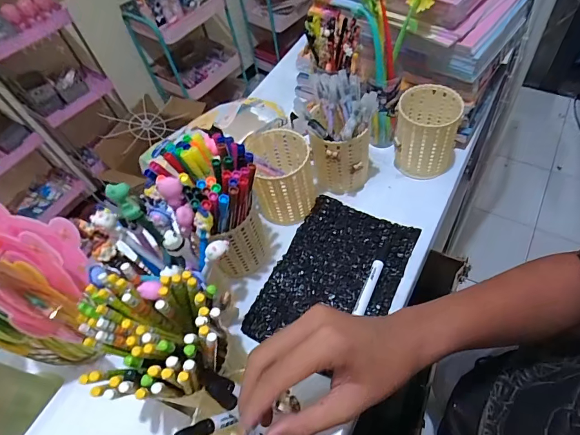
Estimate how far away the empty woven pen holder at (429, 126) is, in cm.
54.7
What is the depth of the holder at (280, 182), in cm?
51.5
